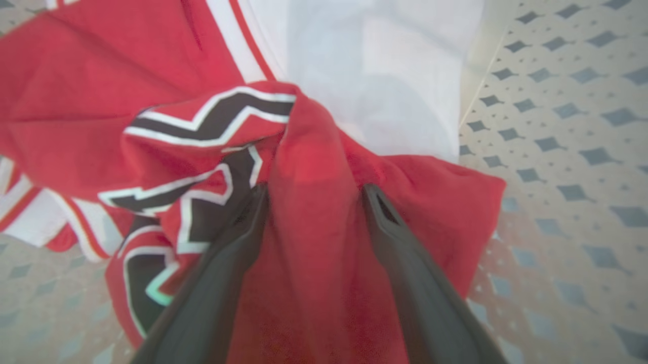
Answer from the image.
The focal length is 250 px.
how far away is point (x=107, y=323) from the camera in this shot 0.096 m.
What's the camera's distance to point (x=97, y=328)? 0.093 m.
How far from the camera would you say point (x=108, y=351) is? 0.089 m.
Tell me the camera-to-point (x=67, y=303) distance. 0.095 m.
